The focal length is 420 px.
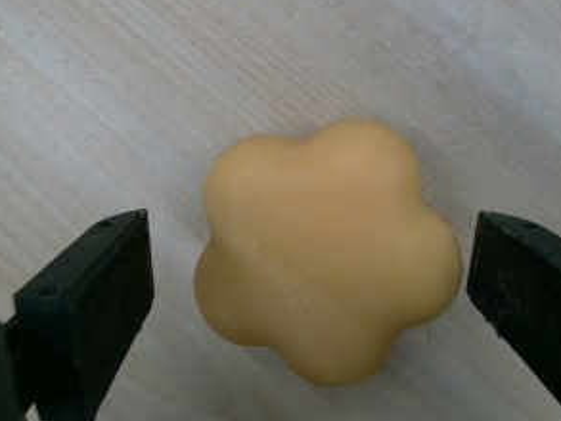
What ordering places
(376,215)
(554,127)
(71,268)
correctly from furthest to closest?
(554,127), (376,215), (71,268)

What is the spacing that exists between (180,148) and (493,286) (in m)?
0.092

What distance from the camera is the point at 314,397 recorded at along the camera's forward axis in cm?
13.6

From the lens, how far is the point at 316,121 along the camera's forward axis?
12.3 cm

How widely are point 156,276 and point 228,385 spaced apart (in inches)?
1.71

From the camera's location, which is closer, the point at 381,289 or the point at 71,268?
the point at 71,268

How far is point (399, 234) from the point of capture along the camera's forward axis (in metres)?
0.091

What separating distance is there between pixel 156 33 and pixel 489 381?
148 mm

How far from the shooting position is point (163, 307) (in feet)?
0.445

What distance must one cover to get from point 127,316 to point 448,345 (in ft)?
0.319

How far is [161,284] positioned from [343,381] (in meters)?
0.067

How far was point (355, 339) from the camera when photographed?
94mm

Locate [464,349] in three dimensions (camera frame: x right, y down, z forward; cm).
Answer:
(5.7, 4.3, 12.9)

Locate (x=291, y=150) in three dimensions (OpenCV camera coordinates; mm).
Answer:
(3, -14, 95)

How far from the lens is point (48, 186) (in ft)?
0.437

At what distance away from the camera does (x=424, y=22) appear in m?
0.117

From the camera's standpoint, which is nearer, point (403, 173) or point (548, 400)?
point (403, 173)

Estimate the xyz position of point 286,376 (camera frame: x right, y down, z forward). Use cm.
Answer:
(0.2, 5.4, 13.5)

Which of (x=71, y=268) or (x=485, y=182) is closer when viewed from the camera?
(x=71, y=268)

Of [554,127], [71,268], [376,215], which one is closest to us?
[71,268]

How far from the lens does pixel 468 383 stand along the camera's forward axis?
131 mm

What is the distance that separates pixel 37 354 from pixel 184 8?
10.1 cm

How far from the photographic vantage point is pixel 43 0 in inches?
4.92
